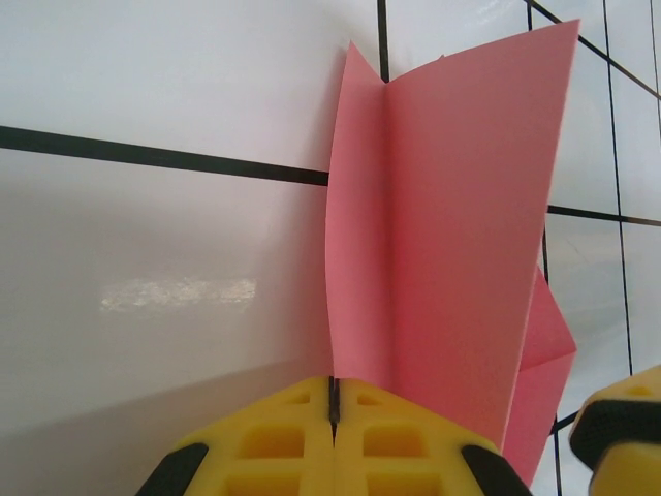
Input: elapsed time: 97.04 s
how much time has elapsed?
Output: 97.04 s
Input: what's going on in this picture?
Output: a piece of pink paper with creases in it sits by the yellow gripper fingers, over a white tiled surface with dark lines.
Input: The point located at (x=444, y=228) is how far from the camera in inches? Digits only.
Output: 4
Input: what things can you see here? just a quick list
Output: pink paper, yellow and black gripper parts, white tiles
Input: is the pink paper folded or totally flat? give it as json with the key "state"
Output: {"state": "folded"}
